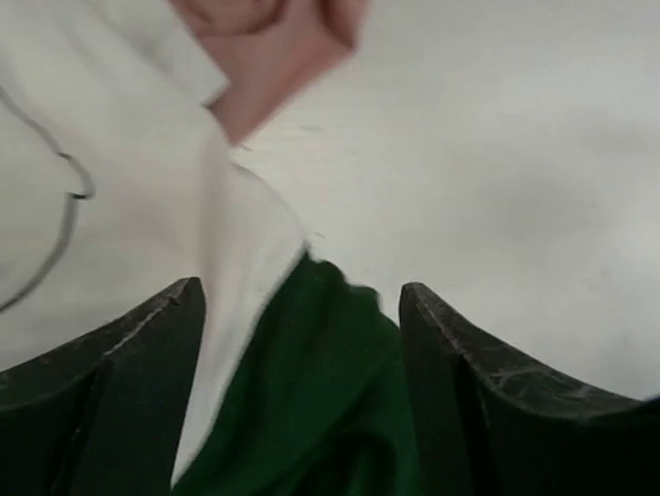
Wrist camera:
What's the camera depth reading for the green sleeve? A rough figure will do. Reply in plain English. The camera is 23 centimetres from the green sleeve.
For this frame, decide whether the end effector is aligned with the green sleeve to within 4 centimetres. no
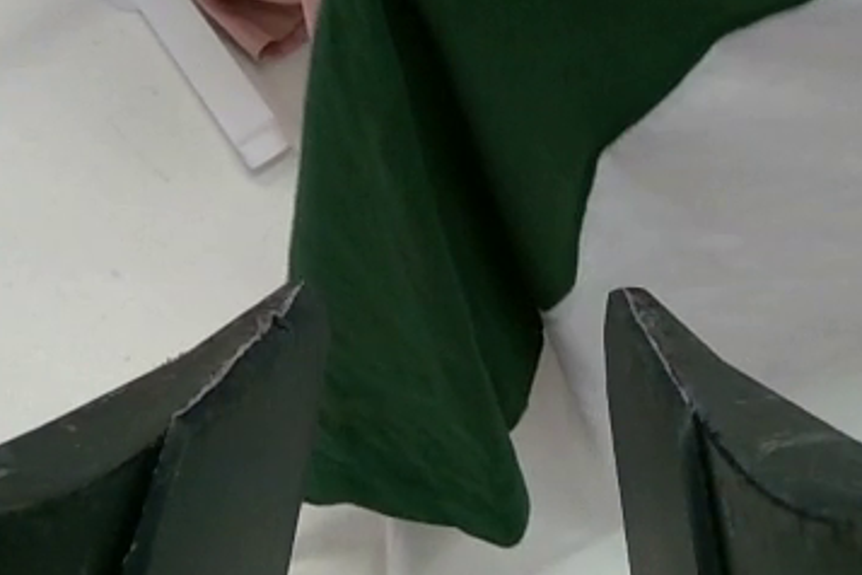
What's the camera depth reading for the t-shirt @ 785,20? A rough figure will do. Reply in plain English. The camera is 22 centimetres from the t-shirt @ 785,20.
